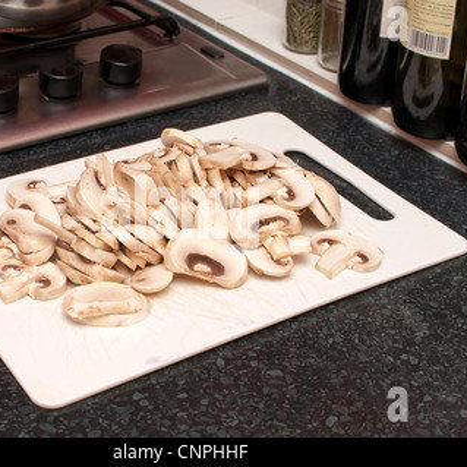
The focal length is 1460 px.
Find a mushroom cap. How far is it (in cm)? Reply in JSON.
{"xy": [106, 305], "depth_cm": 97.0}
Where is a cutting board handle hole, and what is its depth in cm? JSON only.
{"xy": [341, 186], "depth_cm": 116.3}
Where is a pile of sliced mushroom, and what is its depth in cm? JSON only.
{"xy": [167, 229], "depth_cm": 102.7}
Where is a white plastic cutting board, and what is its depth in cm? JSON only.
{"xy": [183, 302], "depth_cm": 100.5}
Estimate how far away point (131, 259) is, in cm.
102.0
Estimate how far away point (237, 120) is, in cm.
124.1
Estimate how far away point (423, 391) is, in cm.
94.7
